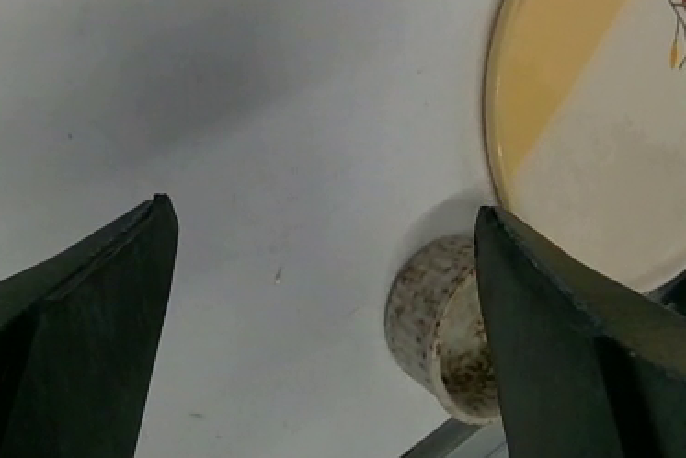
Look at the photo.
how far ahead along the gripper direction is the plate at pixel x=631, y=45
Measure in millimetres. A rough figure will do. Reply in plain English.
Around 181 mm forward.

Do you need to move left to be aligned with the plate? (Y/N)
N

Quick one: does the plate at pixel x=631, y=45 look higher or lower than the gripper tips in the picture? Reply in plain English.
In the picture, the plate at pixel x=631, y=45 appears higher than the gripper tips.

